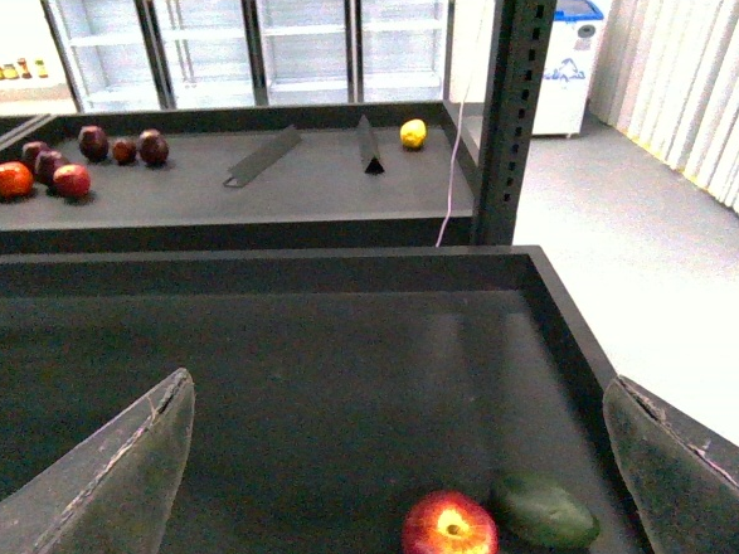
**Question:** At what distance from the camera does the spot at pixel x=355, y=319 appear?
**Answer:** The camera's distance to the spot at pixel x=355, y=319 comes out to 76.2 centimetres.

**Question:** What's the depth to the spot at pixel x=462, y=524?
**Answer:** The distance between the lens and the spot at pixel x=462, y=524 is 41.9 centimetres.

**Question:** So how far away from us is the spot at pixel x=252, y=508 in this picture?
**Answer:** The spot at pixel x=252, y=508 appears at a camera distance of 50.5 centimetres.

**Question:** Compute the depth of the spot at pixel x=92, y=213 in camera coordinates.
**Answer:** The spot at pixel x=92, y=213 has a depth from the camera of 107.6 centimetres.

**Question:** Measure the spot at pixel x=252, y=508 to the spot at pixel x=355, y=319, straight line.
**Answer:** The spot at pixel x=355, y=319 lies at a distance from the spot at pixel x=252, y=508 of about 32.5 centimetres.

